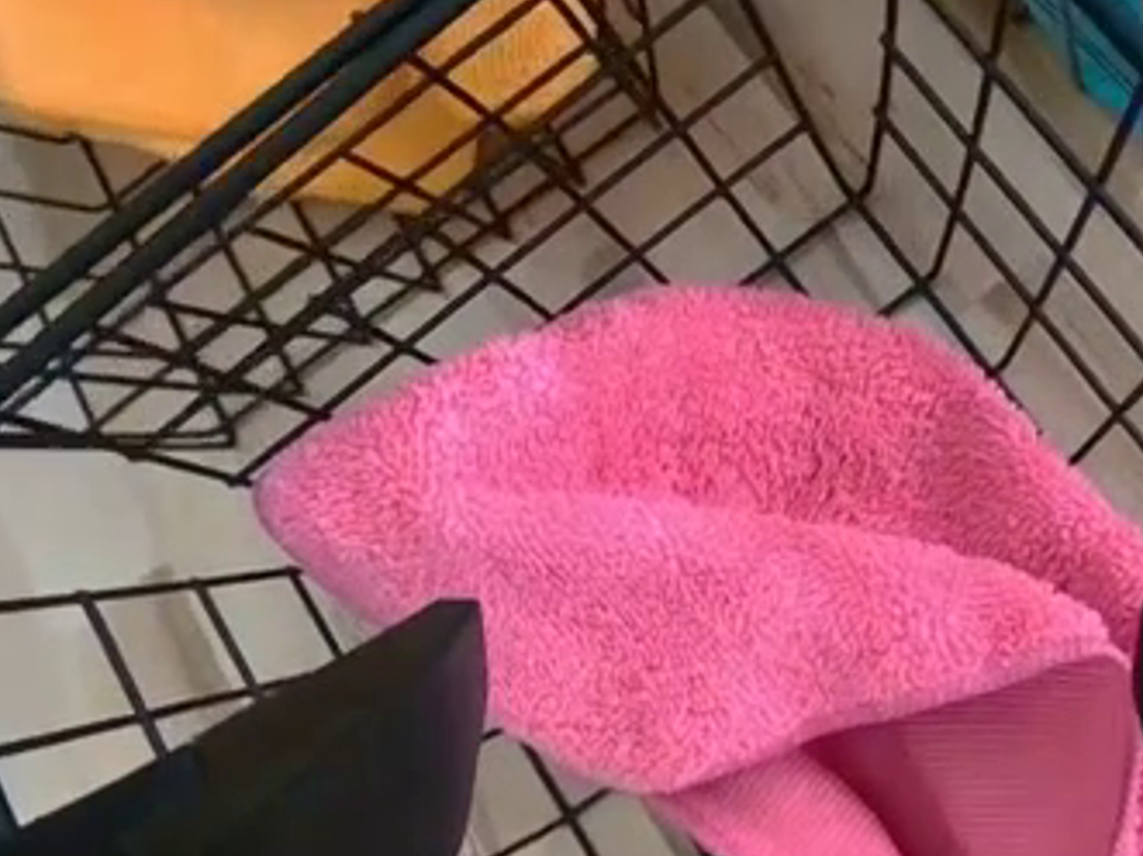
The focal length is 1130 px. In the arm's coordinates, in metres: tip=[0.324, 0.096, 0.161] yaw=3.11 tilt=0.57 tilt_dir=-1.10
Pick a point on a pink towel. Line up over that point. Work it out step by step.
Pink towel: at (802, 571)
Going straight down, the gripper lands at: (934, 627)
Error right in the image ~ -0.024 m
Error up in the image ~ 0.011 m
Image right, in the arm's axes = (cos(yaw), sin(yaw)) = (cos(3.11), sin(3.11)) = (-1.000, 0.032)
Image up, in the arm's axes = (-sin(yaw), cos(yaw)) = (-0.032, -1.000)
Move = error right * image right + error up * image up = -0.024 * (-1.000, 0.032) + 0.011 * (-0.032, -1.000) = (0.024, -0.012) m
Target = tip + move = (0.324, 0.096) + (0.024, -0.012) = (0.348, 0.084) m
Length of the move = sqrt(0.024**2 + (-0.012)**2) = 0.027 m
Already lined up (within 0.02 m)? 0.027 >= 0.02, so no
